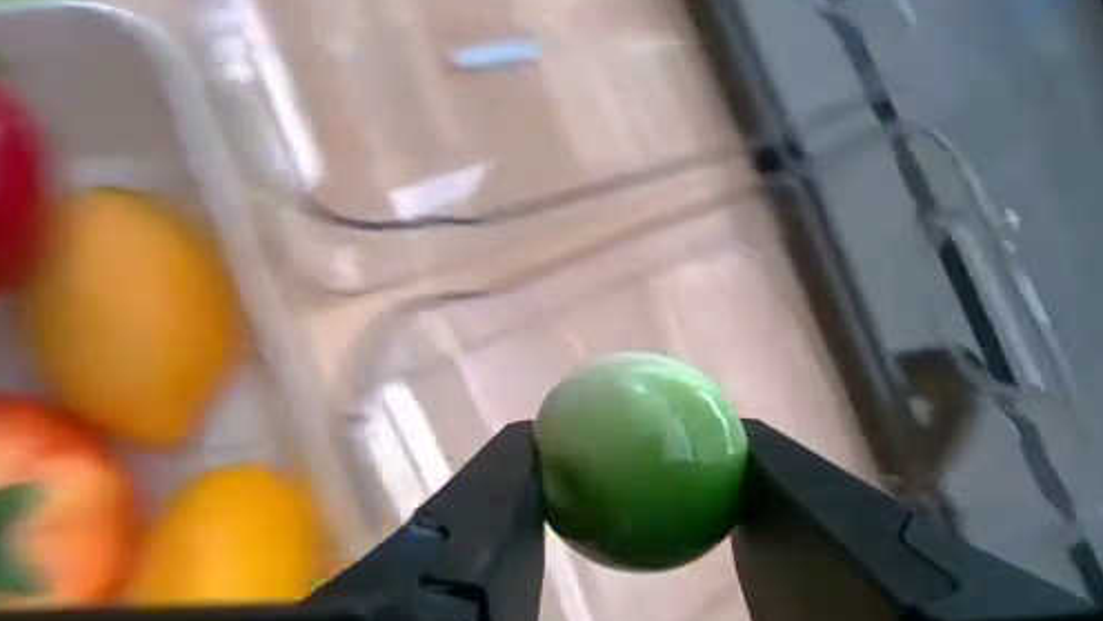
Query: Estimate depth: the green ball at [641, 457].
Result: The range from the camera to the green ball at [641, 457] is 0.089 meters.
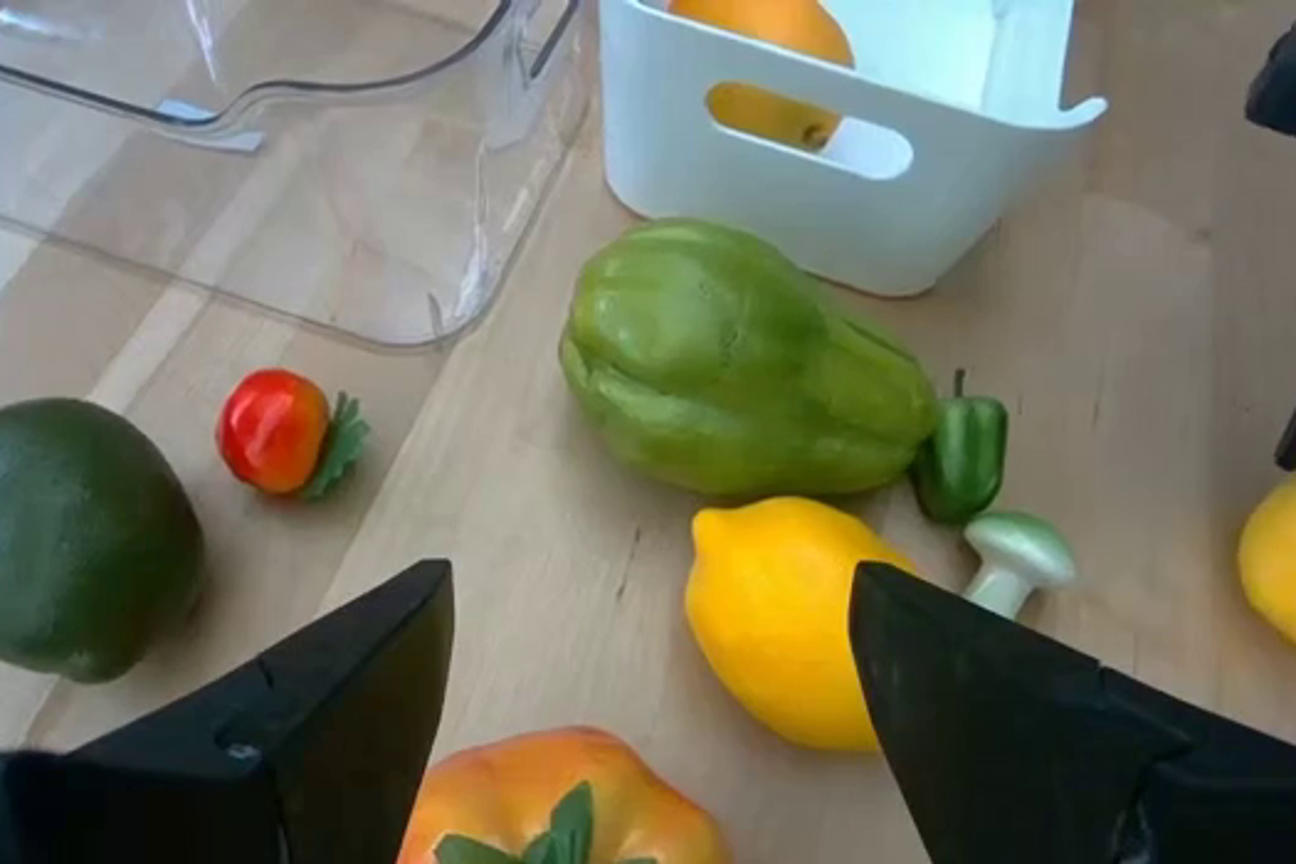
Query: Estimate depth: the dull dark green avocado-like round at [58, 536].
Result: The range from the camera to the dull dark green avocado-like round at [58, 536] is 0.173 meters.
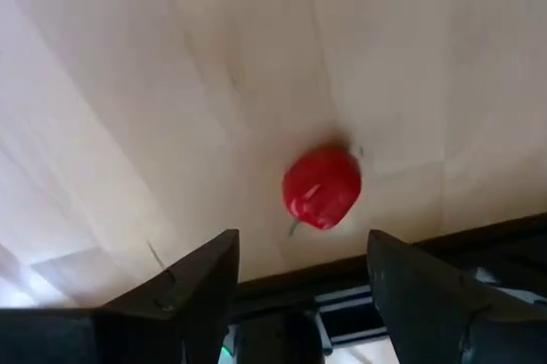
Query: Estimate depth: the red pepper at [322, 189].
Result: The range from the camera to the red pepper at [322, 189] is 0.138 meters.
